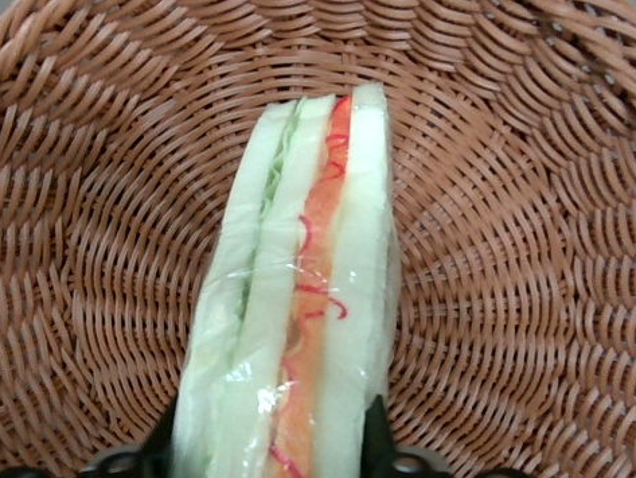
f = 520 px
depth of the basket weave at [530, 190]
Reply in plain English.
I'd say 20.4 cm.
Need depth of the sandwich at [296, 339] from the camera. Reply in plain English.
Close to 13.5 cm.
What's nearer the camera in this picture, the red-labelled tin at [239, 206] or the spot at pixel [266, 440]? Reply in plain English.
The camera can't see the red-labelled tin from here.
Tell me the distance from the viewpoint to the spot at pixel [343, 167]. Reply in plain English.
Approximately 16.1 cm.
